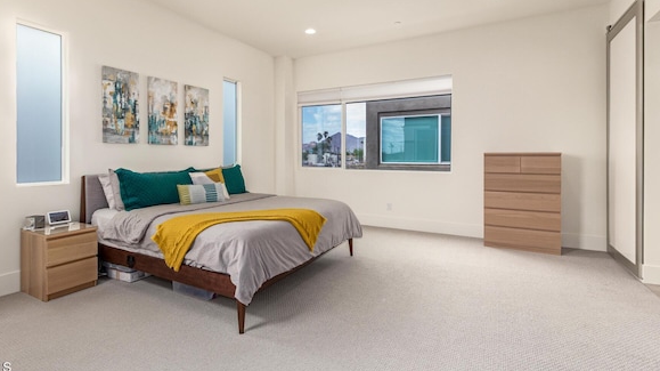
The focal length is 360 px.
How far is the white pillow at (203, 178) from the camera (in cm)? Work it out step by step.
Endpoints: (191, 182), (215, 182)
Actual span: about 27.0 cm
Apparent span = 215 - 191 = 24 px
Distance from the camera = focal length * actual span / apparent span = 360 * 27.0 / 24 = 405.0 cm
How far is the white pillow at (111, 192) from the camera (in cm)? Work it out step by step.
Endpoints: (108, 170), (120, 210)
Actual span: about 40.5 cm
Apparent span = sqrt((120 - 108)^2 + (210 - 170)^2) = 42 px
Distance from the camera = focal length * actual span / apparent span = 360 * 40.5 / 42 = 347.1 cm
